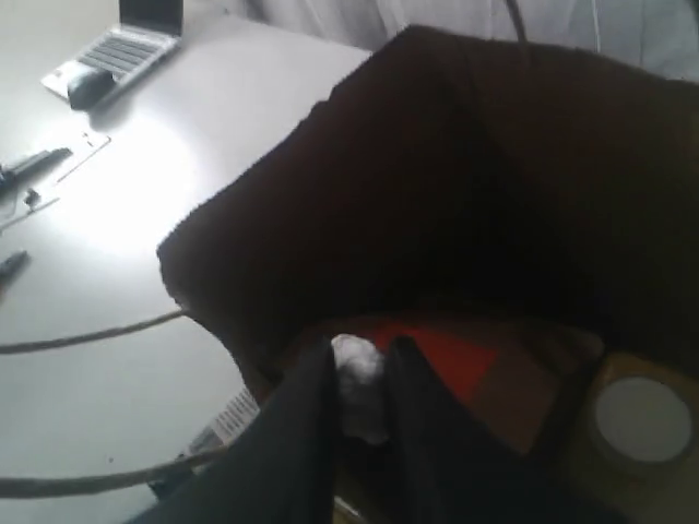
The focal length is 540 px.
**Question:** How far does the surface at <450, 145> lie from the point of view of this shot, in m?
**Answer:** It's about 0.319 m away.

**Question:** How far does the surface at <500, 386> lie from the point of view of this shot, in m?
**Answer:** It's about 0.248 m away.

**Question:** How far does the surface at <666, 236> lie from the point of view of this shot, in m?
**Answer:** It's about 0.245 m away.

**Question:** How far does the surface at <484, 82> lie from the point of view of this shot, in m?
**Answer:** It's about 0.261 m away.

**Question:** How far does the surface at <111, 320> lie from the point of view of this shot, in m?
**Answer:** It's about 0.590 m away.

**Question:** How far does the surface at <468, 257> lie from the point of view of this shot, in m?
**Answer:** It's about 0.393 m away.

